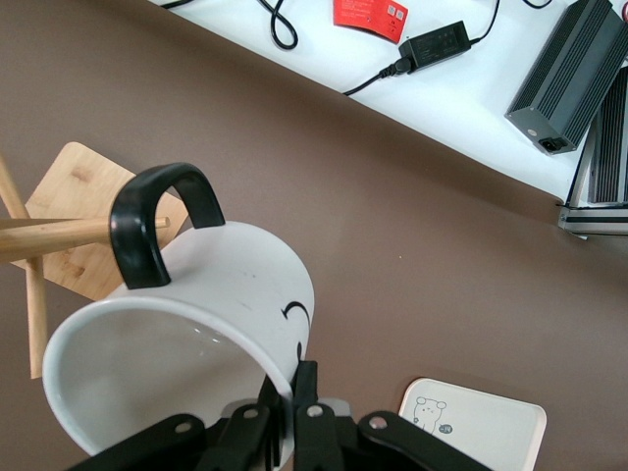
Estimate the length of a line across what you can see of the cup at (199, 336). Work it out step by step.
Real span ≈ 6.6 cm
Opposite edges: (110, 295), (290, 379)
Apparent span = √((290 − 110)² + (379 − 295)²) = 199 px
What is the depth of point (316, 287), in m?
0.560
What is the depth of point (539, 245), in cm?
67.7
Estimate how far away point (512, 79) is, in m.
0.649
